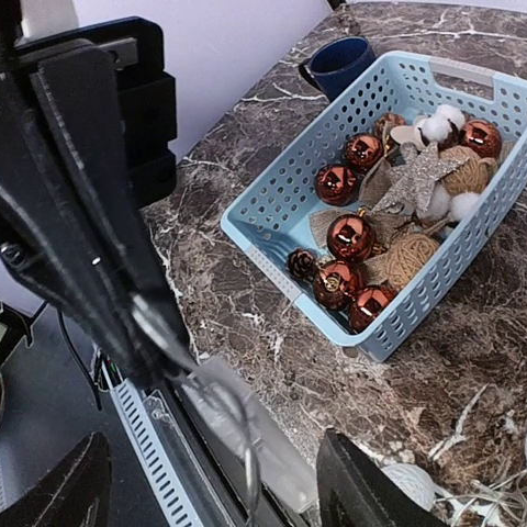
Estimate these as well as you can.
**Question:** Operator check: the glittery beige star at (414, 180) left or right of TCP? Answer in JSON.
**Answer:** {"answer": "right"}

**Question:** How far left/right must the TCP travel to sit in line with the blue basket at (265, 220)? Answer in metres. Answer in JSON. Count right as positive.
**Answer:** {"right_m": 0.055}

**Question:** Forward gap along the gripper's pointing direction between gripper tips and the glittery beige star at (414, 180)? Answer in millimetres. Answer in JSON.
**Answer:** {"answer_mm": 227}

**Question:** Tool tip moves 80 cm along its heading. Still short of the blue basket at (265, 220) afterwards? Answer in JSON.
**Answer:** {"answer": false}

